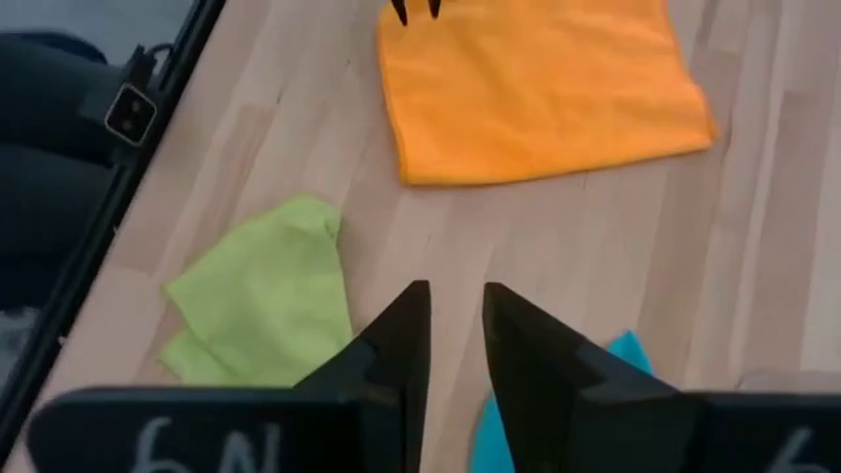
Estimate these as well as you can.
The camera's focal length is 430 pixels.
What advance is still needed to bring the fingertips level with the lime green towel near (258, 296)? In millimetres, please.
About 193 mm.
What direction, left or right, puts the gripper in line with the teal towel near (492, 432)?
Right.
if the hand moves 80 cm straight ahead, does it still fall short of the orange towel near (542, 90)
Nope.
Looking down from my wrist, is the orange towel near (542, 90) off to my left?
Nope.
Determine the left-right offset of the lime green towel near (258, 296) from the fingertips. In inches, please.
Left 5.4 in.
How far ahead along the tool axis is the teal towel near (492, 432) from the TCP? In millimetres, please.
About 175 mm.
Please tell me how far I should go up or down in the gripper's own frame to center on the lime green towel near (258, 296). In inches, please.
Down 4.0 in.
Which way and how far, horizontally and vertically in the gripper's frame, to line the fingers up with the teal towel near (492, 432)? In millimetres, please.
Right 47 mm; down 218 mm.
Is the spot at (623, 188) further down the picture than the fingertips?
Nope.
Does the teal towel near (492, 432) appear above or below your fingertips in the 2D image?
Below.
